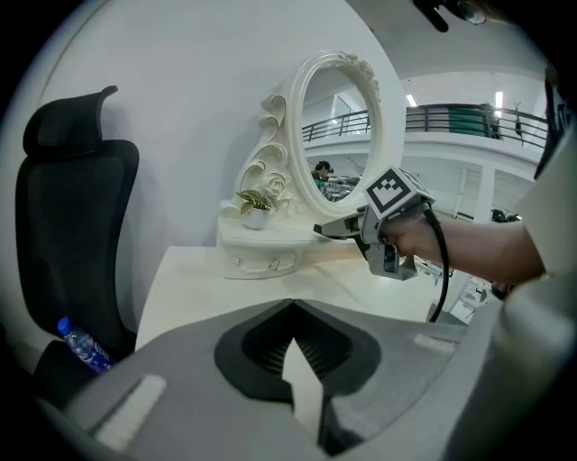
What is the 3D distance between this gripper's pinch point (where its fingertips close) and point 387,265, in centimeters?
15.5

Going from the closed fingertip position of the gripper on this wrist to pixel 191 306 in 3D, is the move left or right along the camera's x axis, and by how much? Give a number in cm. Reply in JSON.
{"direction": "left", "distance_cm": 14.9}

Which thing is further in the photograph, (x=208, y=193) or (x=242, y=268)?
(x=208, y=193)

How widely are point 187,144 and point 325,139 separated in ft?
15.079

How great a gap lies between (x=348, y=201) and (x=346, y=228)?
360 millimetres

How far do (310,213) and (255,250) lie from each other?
25.8cm

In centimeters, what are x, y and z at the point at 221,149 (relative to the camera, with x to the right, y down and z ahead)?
(-18.1, -22.0, 31.1)

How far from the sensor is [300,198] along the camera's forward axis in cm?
39.8

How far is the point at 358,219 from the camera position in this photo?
0.216 m

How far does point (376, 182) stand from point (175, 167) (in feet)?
1.456

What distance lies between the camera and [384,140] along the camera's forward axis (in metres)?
0.509

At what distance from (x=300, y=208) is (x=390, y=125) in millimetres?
742

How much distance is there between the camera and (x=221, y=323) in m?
0.065

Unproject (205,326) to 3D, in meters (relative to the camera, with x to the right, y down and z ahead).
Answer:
(-0.047, 0.053, 0.060)

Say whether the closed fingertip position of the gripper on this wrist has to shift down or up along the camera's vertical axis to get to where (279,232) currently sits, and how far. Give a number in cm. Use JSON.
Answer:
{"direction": "up", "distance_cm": 5.2}

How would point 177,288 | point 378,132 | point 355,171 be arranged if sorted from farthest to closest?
point 355,171, point 378,132, point 177,288

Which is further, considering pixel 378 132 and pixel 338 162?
pixel 338 162

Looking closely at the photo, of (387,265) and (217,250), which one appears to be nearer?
(387,265)

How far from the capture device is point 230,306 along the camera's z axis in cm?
18.4

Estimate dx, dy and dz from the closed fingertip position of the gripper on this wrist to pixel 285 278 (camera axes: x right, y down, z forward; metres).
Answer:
(-0.016, 0.050, 0.181)

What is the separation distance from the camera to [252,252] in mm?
238

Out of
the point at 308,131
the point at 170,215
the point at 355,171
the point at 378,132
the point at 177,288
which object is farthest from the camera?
the point at 308,131

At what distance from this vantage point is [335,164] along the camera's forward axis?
12.180ft

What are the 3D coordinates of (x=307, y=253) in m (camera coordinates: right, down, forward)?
(0.064, 0.074, 0.461)

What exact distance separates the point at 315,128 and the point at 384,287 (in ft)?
17.204

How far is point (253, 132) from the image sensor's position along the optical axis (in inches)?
12.99

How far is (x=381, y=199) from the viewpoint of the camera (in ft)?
0.563
